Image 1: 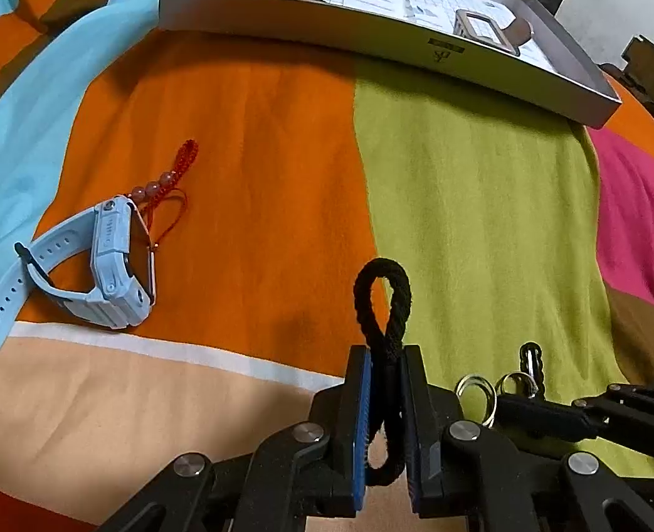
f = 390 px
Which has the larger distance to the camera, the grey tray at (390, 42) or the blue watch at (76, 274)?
the grey tray
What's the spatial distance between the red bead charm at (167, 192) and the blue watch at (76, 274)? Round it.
6 cm
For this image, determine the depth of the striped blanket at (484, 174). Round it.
23 cm
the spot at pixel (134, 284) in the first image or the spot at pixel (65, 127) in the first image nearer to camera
the spot at pixel (134, 284) in the first image
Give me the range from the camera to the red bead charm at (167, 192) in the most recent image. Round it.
19 cm
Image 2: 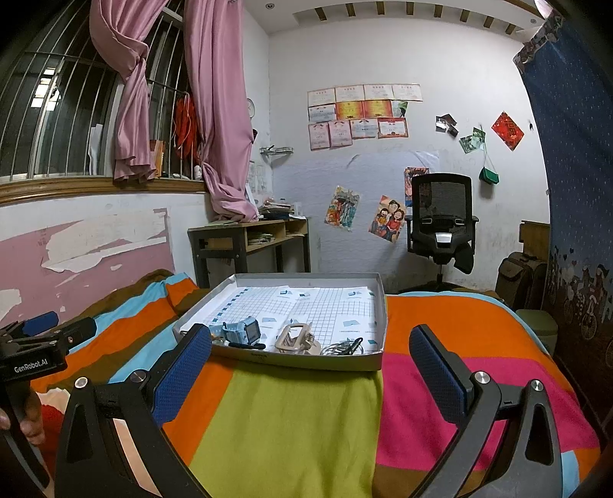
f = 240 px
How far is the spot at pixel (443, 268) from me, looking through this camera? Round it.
195 cm
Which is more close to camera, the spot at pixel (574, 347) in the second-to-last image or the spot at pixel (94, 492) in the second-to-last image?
the spot at pixel (94, 492) in the second-to-last image
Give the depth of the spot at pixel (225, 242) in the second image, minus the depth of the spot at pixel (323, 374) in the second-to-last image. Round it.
108 cm
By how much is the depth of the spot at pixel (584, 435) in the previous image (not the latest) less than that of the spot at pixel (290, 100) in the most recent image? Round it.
196 cm
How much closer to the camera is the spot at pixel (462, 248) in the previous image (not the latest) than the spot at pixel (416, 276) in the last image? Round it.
187 cm
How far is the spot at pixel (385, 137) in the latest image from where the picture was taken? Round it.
192 cm
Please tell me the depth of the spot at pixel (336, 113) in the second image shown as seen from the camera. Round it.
200 cm
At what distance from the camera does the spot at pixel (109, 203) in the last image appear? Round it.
75 cm
